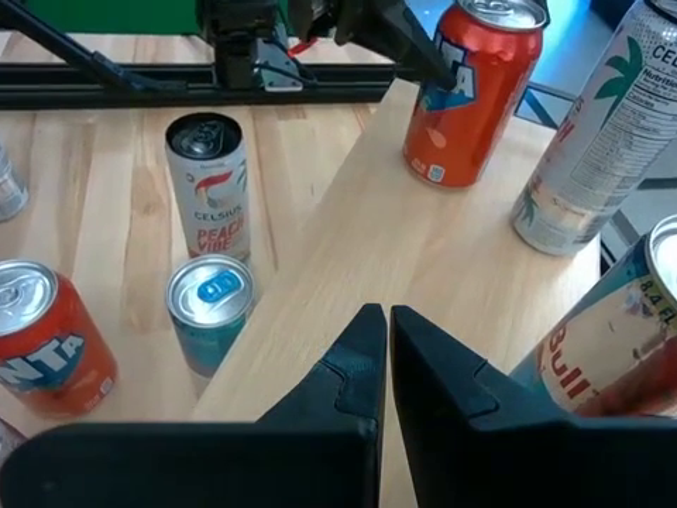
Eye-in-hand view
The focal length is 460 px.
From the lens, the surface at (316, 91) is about 633 millimeters away.
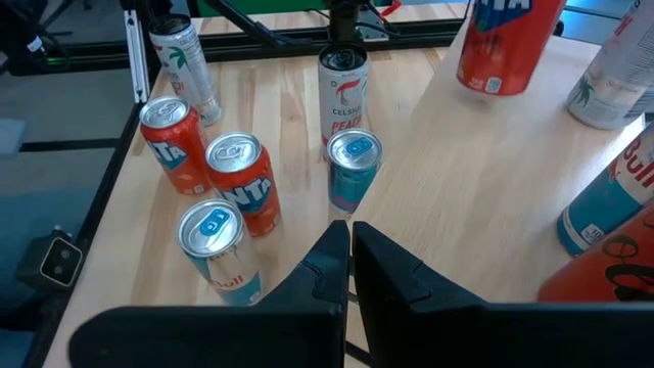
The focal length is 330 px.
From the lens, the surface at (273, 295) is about 61 millimeters away.
